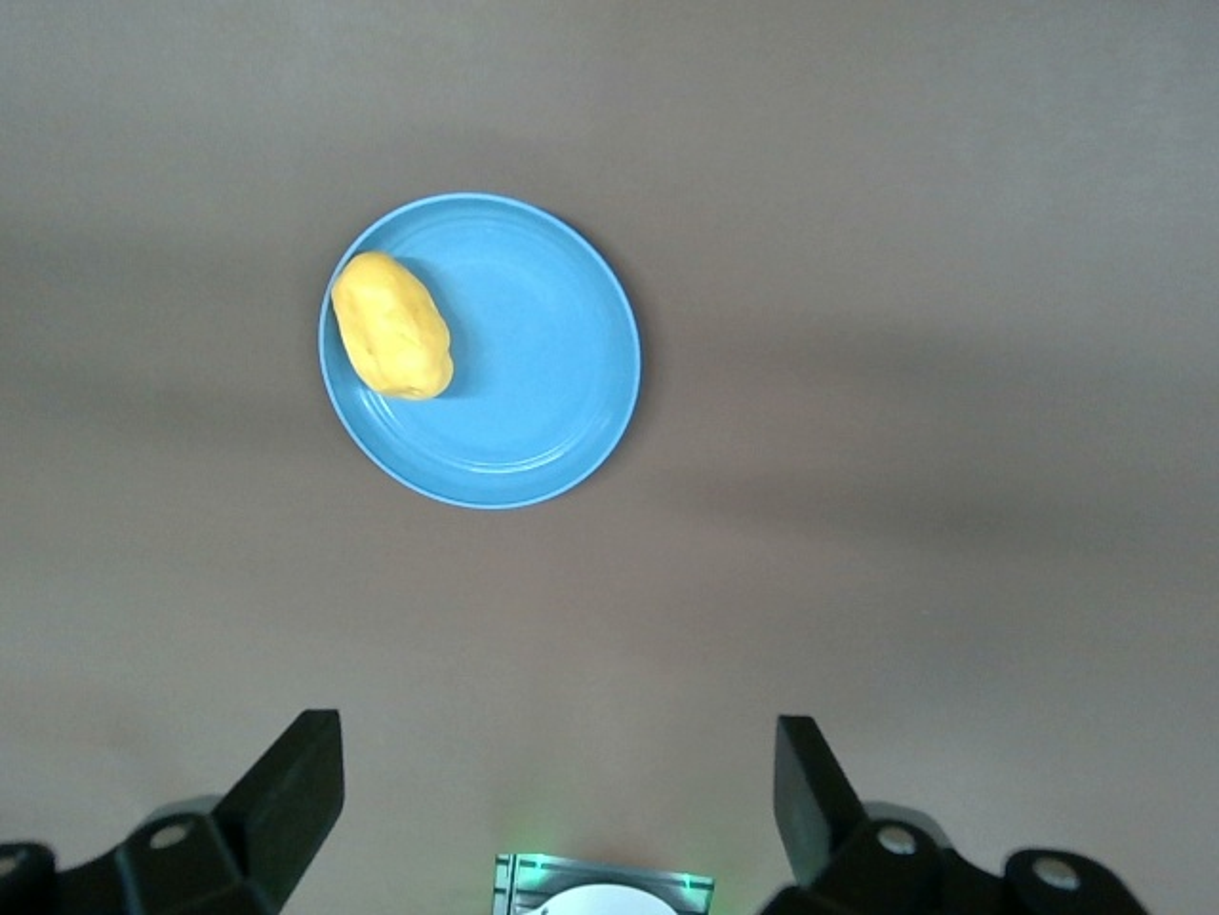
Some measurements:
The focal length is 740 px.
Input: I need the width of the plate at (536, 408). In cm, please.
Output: 20 centimeters
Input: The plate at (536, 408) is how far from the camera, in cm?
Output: 48 centimeters
